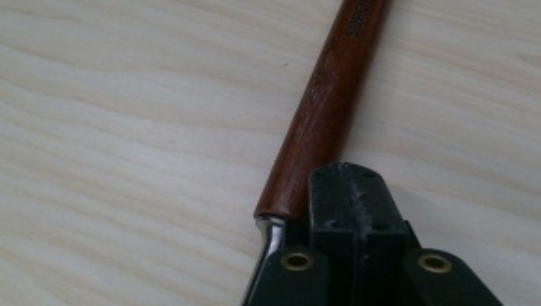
- What's the distance from my viewpoint to the surface at (512,122)? Tell me briefly.
- Estimated at 0.132 meters.
- How distant is the surface at (12,301) from the surface at (103,55)? Tell me briefly.
- Estimated: 0.092 meters.
- How far is the surface at (103,55) from me, looking through this camera? Tell me briefly.
- Depth: 0.164 meters.
- How far does the camera sit from the surface at (323,288)? Tell me briefly.
- About 0.062 meters from the camera.
- camera to the surface at (90,101) distance pls
Tell me briefly.
- The surface at (90,101) sits about 0.152 meters away.
